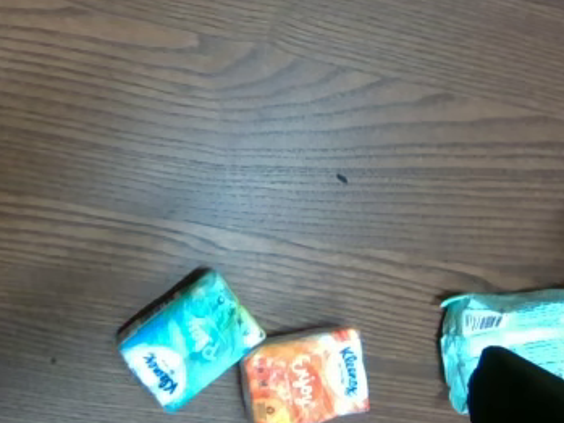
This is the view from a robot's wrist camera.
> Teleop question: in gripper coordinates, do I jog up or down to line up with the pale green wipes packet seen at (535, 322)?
Move down.
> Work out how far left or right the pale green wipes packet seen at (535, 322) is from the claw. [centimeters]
20.8 centimeters to the right or so.
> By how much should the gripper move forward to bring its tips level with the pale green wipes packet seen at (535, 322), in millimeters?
Something like 195 millimeters.
